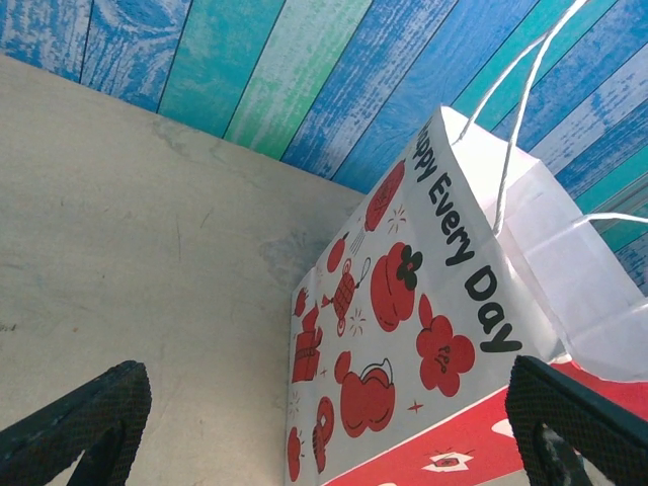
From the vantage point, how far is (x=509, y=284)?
0.580ft

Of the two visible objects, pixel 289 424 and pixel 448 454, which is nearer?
pixel 448 454

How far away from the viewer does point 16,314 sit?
0.977 ft

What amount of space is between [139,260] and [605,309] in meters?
0.385

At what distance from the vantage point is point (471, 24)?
0.514 metres

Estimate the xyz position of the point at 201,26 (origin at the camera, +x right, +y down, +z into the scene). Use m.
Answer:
(-0.150, -0.263, 0.475)

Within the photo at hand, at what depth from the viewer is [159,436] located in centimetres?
29.8

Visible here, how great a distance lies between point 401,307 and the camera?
0.241 metres

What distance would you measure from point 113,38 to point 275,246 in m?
0.316

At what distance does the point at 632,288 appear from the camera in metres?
0.249

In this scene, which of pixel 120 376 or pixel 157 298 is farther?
pixel 157 298

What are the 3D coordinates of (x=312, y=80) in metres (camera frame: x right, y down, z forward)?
(-0.019, -0.225, 0.544)

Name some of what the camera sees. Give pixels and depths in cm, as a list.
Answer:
- bag [425, 334]: 21.7 cm

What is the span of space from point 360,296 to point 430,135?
0.123m

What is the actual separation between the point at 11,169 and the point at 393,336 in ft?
1.250

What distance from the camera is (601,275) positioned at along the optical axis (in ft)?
0.874

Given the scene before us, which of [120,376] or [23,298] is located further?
[23,298]

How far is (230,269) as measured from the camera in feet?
1.412
